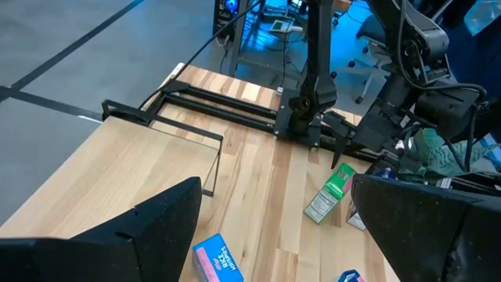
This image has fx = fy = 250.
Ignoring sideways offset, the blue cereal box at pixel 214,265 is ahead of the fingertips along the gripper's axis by 15.9 centimeters.
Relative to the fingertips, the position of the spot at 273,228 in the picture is lower.
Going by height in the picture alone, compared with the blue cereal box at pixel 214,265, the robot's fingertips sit higher.
